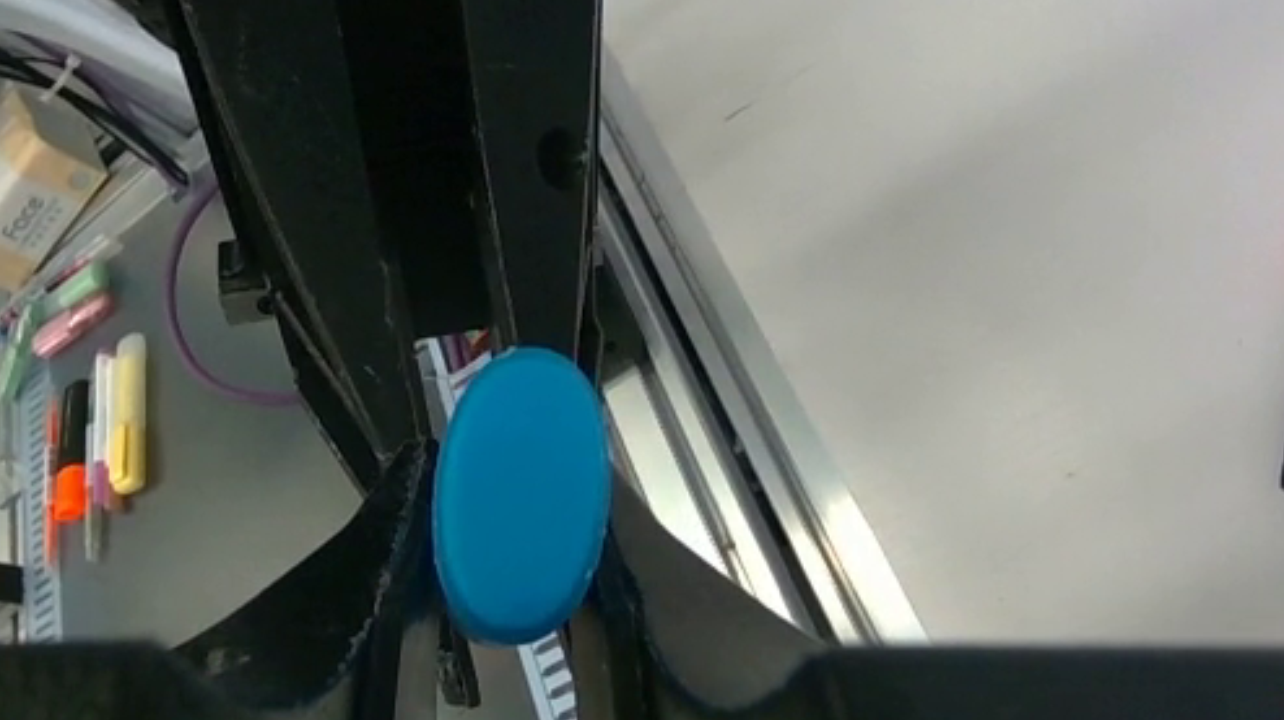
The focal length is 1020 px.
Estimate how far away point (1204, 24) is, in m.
0.411
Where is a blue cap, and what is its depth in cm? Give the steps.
Position in the image: (523, 479)
Endpoints: (522, 349), (522, 643)
Size in the image = 643 - 349 = 294 px
True size: about 2.7 cm
Depth = focal length * true size / size in the image = 1020 * 2.7 / 294 = 9.4 cm
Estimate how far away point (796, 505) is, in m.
0.440
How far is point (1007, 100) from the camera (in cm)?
44.6
